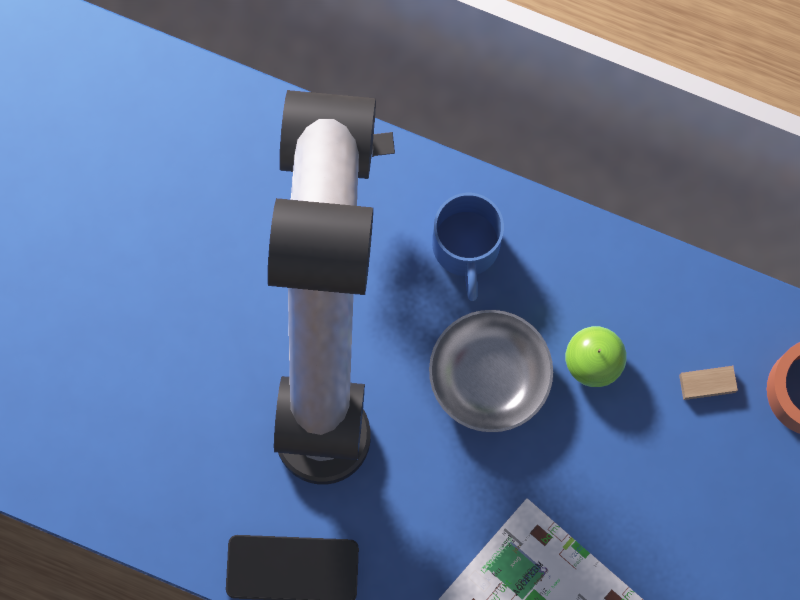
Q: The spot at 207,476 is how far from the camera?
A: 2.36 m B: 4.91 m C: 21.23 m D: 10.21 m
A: A
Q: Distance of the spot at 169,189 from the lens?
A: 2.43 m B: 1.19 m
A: A
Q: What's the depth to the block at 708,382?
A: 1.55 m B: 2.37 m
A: B
